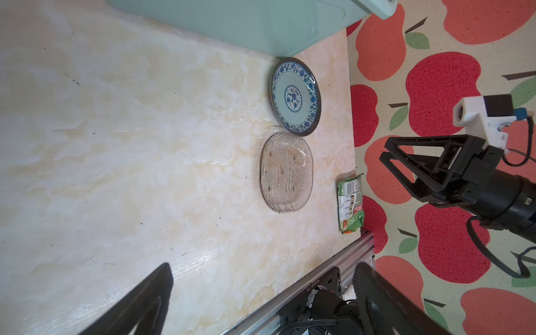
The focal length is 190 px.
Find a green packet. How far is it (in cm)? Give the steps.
Pixel: (350, 194)
Edge pixels: (349, 178), (352, 231)
Span in the image = √((352 − 349)² + (231 − 178)²) = 53 px
Actual span ≈ 14.6 cm
Distance from the camera = focal length × actual span ÷ span in the image = 190 × 14.6 ÷ 53 = 52.3 cm
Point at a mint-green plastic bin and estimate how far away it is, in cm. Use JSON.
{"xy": [274, 27], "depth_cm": 27.6}
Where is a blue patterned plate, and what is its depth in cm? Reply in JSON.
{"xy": [294, 92], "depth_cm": 40.5}
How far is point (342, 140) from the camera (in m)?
0.522
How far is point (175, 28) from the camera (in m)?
0.264
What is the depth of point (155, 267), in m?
0.242
